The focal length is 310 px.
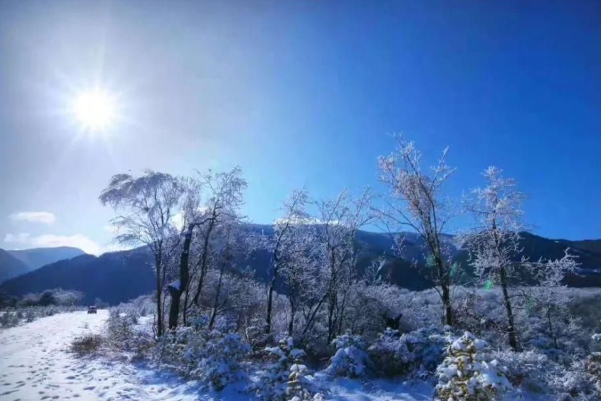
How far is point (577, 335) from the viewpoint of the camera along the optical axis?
20615mm

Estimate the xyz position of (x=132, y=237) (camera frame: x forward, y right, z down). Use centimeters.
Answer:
(1644, -882, 196)

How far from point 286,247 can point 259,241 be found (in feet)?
6.09

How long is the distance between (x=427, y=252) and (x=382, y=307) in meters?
7.30

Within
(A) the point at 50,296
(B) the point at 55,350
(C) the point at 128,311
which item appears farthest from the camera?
(A) the point at 50,296

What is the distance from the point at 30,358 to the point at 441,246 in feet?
53.6

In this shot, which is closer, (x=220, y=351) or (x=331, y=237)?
(x=220, y=351)

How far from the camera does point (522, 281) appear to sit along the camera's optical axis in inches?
577

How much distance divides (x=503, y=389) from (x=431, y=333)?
6208 millimetres

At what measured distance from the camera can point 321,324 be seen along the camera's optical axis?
2065cm

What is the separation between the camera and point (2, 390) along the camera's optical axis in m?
7.71

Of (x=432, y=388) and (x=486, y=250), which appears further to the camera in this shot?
(x=486, y=250)

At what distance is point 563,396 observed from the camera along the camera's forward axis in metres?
5.69

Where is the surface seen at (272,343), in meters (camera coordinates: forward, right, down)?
(13.31, -1.21, 6.18)

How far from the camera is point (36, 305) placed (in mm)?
52220

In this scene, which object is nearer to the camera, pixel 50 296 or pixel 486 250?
pixel 486 250

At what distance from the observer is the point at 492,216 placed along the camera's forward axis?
14.1m

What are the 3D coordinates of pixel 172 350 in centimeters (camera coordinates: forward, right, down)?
(1092, -448, 531)

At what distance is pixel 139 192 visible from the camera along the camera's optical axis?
52.4 ft

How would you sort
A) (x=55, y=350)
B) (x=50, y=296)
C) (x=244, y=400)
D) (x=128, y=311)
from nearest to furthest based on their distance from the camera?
(x=244, y=400)
(x=55, y=350)
(x=128, y=311)
(x=50, y=296)

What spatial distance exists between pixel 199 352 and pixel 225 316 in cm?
887

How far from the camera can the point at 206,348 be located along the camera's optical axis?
8.37m

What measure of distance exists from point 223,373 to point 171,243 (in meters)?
11.0
